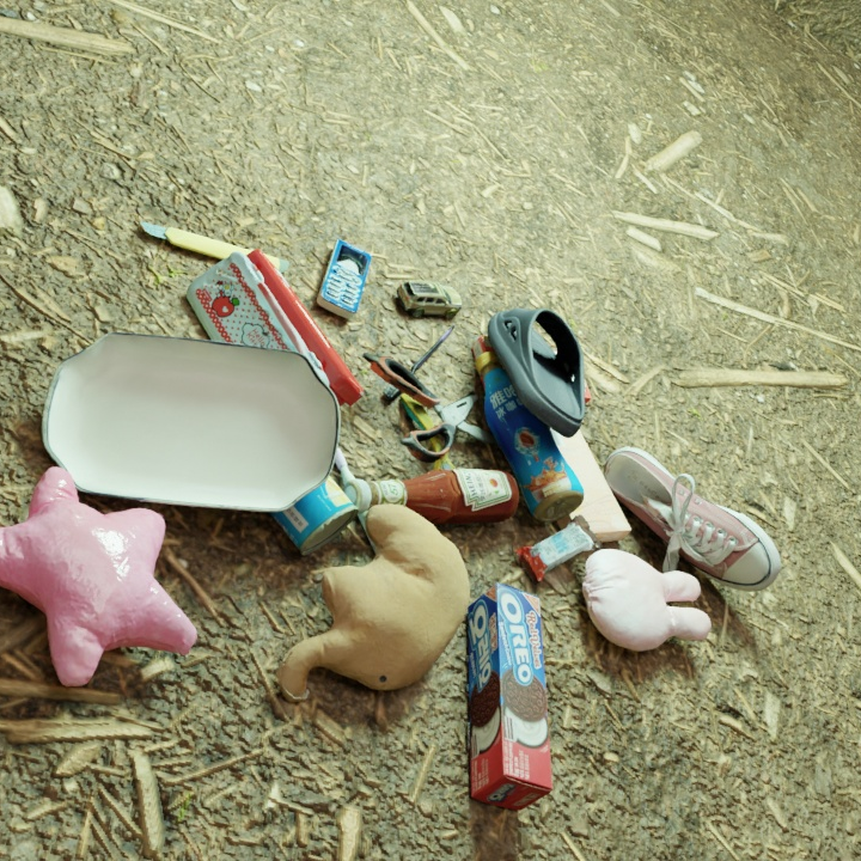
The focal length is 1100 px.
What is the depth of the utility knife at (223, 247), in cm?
125.2
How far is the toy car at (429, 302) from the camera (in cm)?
137.8
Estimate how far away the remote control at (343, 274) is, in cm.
132.4
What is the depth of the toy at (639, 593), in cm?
120.8
